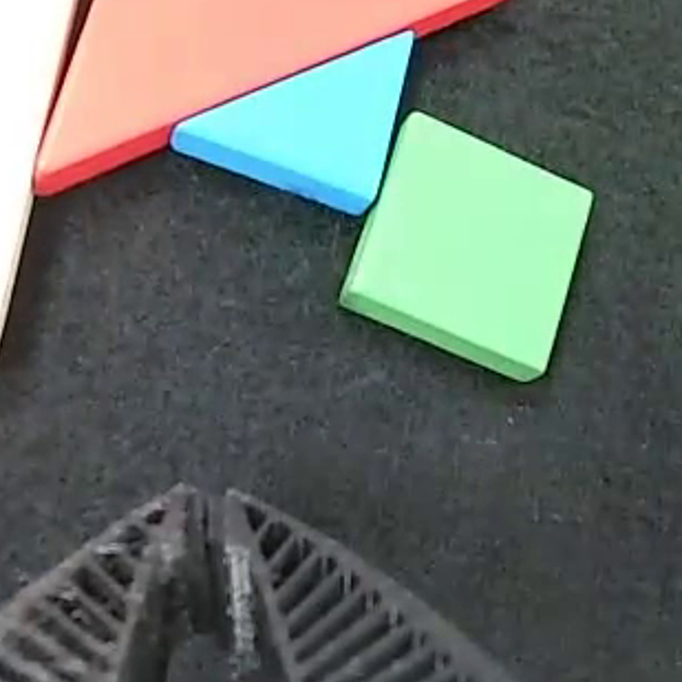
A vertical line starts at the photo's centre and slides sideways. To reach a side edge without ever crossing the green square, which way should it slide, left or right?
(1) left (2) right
1
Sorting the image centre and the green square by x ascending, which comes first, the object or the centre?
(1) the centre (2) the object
1
